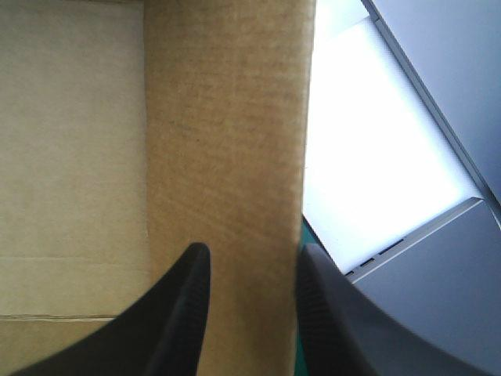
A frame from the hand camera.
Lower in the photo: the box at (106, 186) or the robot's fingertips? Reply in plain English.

In the photo, the robot's fingertips appear lower than the box at (106, 186).

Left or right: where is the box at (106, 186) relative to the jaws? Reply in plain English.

Left, that's it.

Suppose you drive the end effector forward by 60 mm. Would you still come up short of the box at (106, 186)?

Yes.

